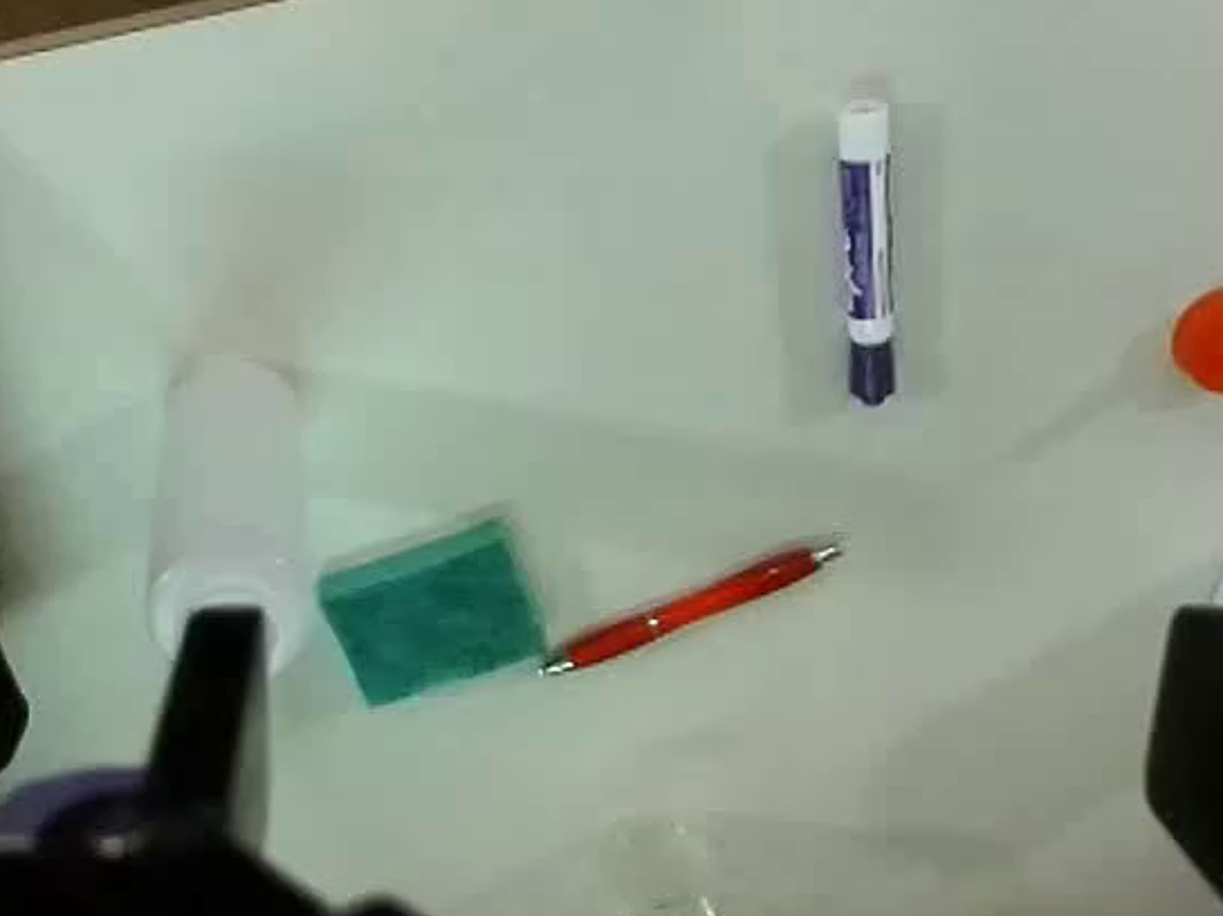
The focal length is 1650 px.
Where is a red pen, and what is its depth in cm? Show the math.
Location: (687, 609)
Endpoints: (543, 669), (838, 546)
Size in the image = sqrt((838 - 543)**2 + (669 - 546)**2) = 320 px
Real size ~ 13.5 cm
Distance = focal length * real size / size in the image = 1650 * 13.5 / 320 = 69.6 cm
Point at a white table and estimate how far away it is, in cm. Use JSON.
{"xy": [499, 209], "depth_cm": 62.4}
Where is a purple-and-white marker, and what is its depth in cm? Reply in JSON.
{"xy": [865, 252], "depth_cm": 61.8}
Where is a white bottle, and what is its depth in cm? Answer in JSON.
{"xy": [230, 483], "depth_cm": 56.1}
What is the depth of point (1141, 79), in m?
0.612
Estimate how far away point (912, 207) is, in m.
0.629
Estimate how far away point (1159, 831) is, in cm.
77.9
